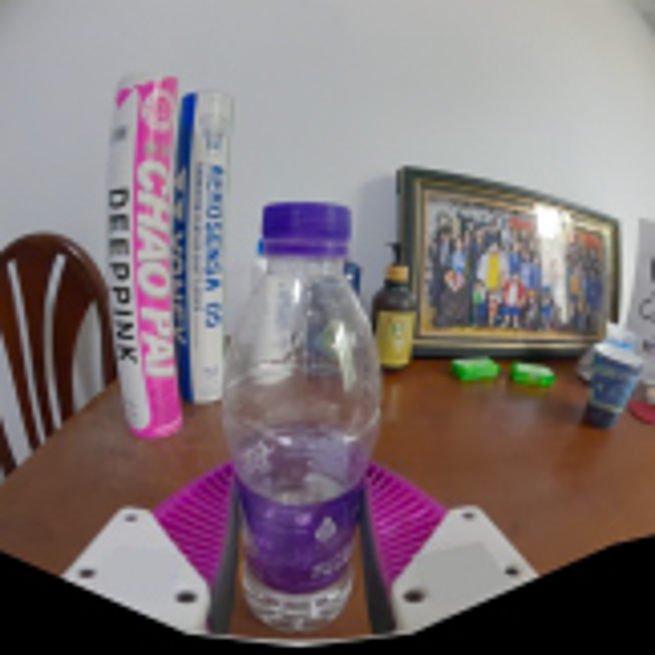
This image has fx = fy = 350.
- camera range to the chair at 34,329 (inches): 20.8
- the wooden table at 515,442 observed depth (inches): 14.6
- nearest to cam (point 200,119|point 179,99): point 200,119
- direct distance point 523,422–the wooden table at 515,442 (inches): 2.4
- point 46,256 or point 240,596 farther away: point 46,256
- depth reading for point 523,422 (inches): 16.4
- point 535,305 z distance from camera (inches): 25.0
